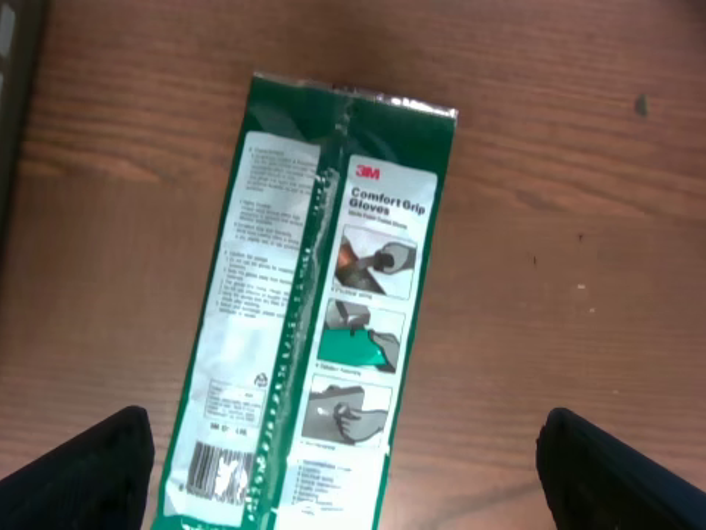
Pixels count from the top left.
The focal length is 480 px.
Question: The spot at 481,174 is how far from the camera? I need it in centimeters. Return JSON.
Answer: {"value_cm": 33.7}

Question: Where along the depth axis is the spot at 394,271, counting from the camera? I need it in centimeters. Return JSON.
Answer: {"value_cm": 32.1}

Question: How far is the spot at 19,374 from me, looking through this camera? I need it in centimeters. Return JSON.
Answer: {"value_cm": 29.6}

